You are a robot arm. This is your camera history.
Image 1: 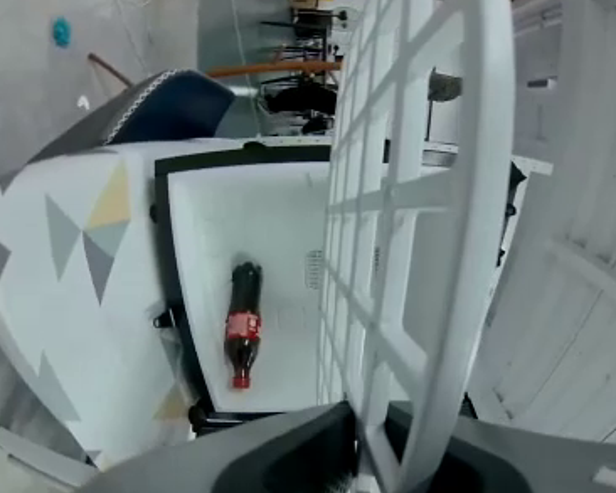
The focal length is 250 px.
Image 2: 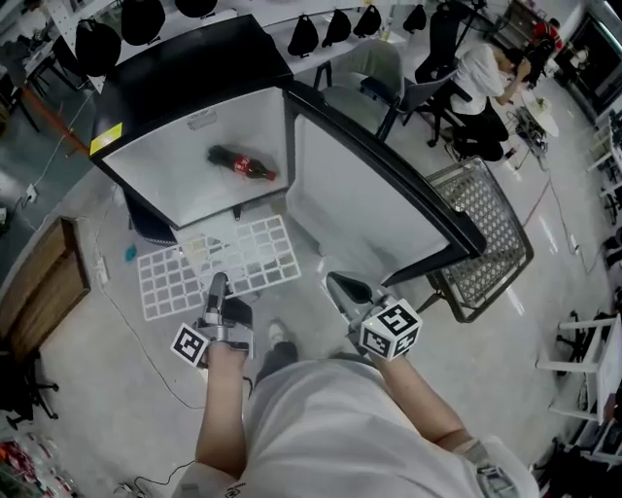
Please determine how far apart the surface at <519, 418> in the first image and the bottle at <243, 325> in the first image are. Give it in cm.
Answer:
308.6
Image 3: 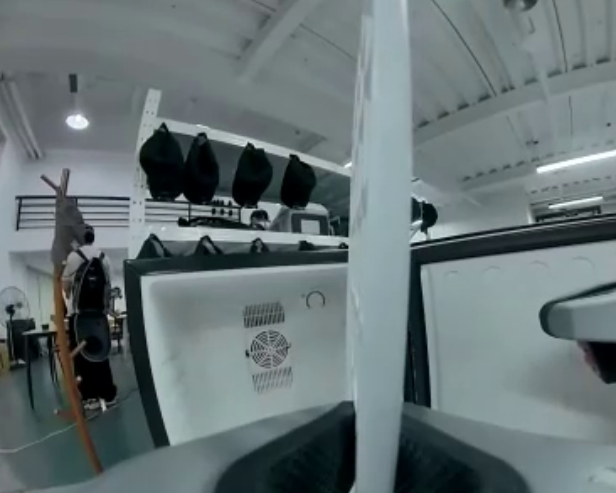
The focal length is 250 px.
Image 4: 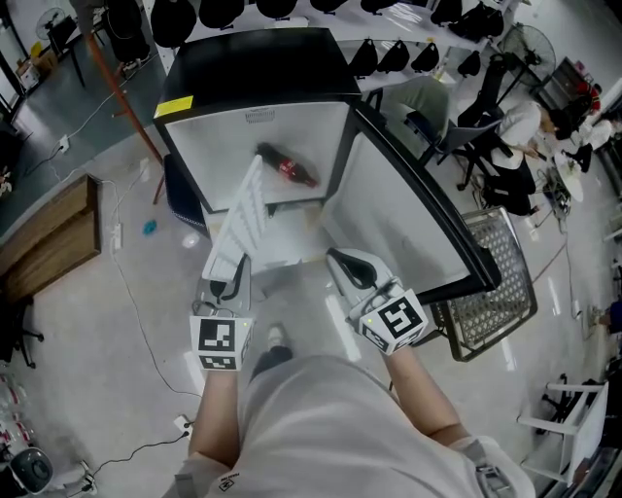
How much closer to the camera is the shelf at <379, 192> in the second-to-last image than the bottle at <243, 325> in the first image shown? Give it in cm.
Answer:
35.9
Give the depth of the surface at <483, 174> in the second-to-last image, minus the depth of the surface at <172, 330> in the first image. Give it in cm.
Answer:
312.8
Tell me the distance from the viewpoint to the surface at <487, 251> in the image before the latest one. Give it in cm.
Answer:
29.9
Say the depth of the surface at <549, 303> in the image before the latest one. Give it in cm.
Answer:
12.3
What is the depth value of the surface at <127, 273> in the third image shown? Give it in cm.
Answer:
29.7
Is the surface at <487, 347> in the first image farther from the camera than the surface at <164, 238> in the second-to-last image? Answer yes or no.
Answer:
yes
